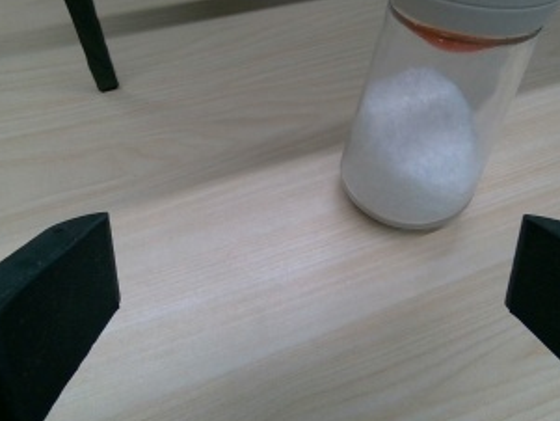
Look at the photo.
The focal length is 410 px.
<question>please estimate depth for the spot at pixel [4, 205]
Roughly is fine.</question>
<answer>Roughly 0.23 meters.</answer>
<question>At which pixel can you see the salt jar, and how far away, in m?</question>
<answer>[428, 123], 0.19 meters</answer>
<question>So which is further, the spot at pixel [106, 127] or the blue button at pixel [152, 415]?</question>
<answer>Not visible.</answer>
